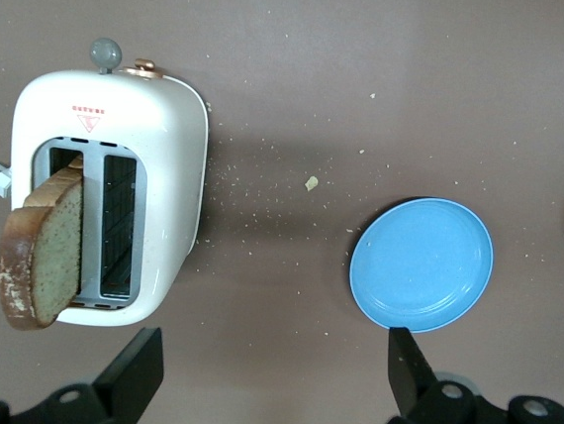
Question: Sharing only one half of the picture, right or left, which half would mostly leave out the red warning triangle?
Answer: right

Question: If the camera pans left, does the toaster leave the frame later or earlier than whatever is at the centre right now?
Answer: later

